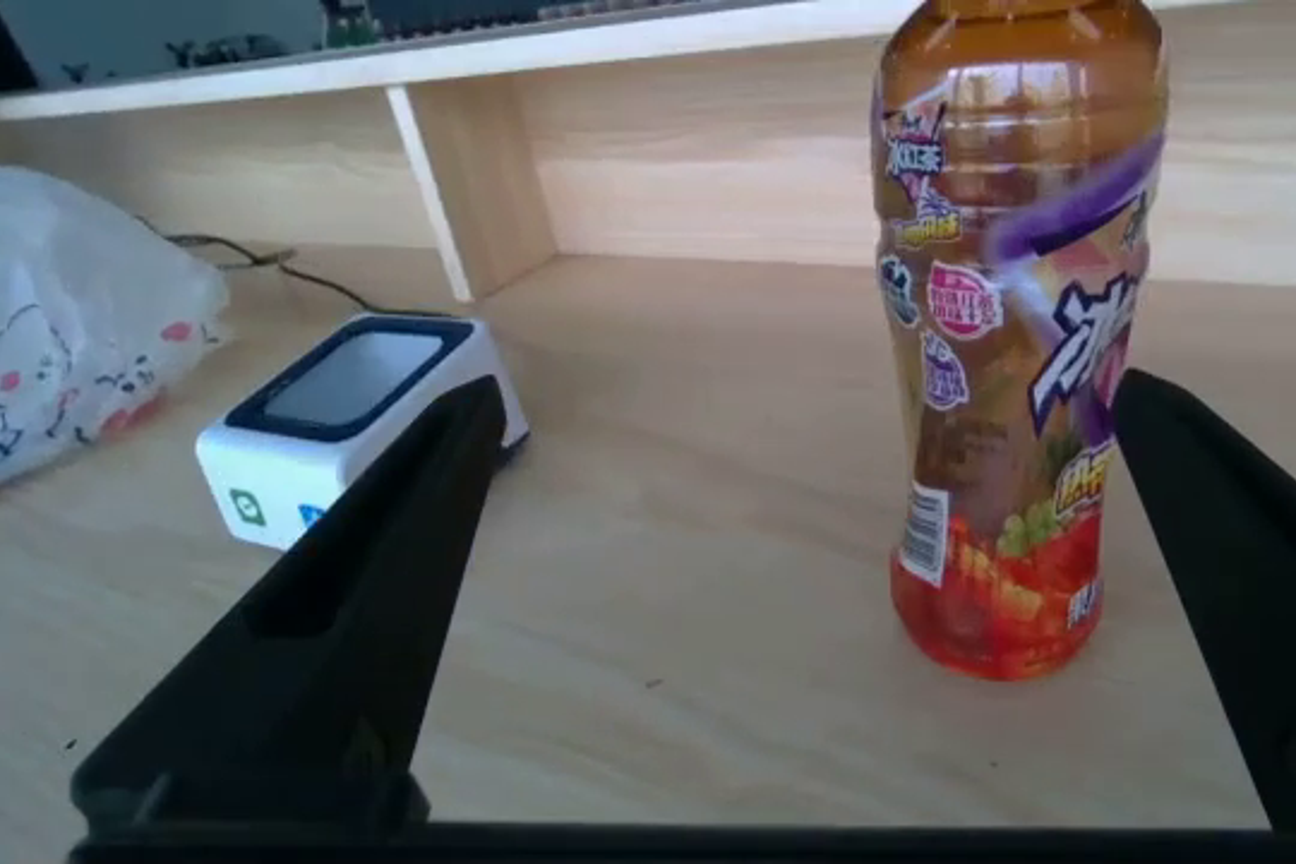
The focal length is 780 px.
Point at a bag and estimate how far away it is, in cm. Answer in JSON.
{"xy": [90, 313], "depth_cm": 47.0}
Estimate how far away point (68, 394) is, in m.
0.457
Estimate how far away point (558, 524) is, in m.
0.370
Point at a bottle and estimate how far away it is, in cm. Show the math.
Position in the image: (1023, 361)
Opposite edges: (891, 340), (1129, 340)
Apparent size = 1129 - 891 = 238 px
Physical size ≈ 5.7 cm
Depth = focal length · physical size / apparent size = 780 · 5.7 / 238 = 18.7 cm
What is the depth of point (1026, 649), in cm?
23.1
